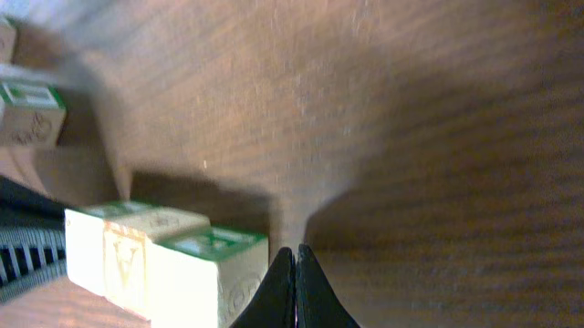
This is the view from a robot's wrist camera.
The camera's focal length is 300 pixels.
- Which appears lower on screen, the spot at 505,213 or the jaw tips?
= the jaw tips
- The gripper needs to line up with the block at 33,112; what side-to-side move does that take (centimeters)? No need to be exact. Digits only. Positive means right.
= -15
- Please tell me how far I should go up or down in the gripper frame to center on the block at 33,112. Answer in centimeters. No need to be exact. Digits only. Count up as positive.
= 3
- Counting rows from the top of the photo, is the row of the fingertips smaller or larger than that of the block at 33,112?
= larger
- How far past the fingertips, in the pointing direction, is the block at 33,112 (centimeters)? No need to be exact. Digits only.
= 10
